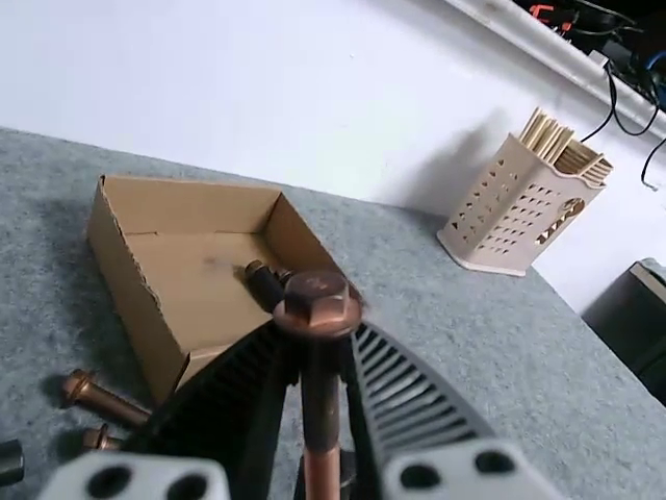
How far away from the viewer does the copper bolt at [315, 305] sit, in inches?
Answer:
4.2 inches
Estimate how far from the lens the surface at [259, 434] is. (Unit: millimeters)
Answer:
88 millimeters
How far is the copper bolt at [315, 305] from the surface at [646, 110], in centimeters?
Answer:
71.1 centimeters
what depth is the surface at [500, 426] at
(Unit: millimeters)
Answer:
383 millimeters
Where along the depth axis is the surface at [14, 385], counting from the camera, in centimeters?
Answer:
23.3 centimeters
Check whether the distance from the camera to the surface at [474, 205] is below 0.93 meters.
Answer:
yes
